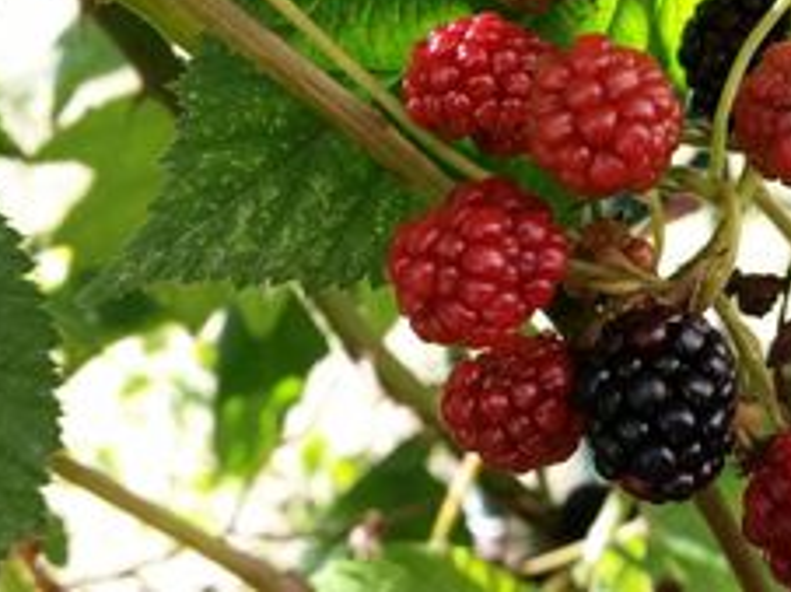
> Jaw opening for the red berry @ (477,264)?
1.6 cm
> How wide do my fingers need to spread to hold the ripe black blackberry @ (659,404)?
1.4 cm
